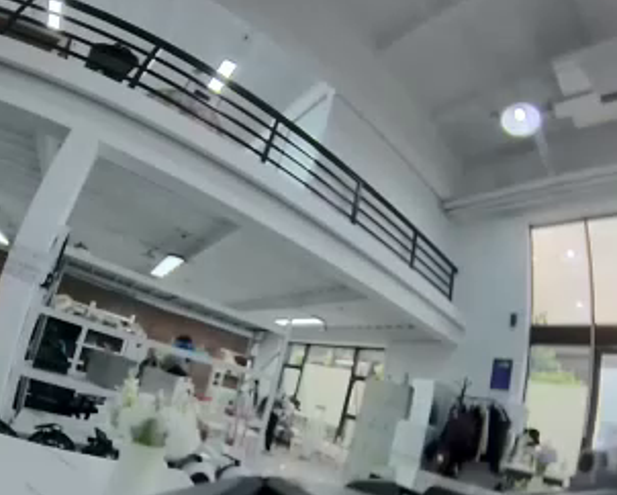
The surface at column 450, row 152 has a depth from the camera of 579cm.
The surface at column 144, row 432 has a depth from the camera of 33cm.
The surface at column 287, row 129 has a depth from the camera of 365cm.
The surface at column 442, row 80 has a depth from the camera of 463cm.
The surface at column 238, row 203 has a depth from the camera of 252cm.
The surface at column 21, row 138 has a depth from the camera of 223cm.
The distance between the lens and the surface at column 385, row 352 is 551cm.
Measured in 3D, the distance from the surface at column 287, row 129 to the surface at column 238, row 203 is 155cm.
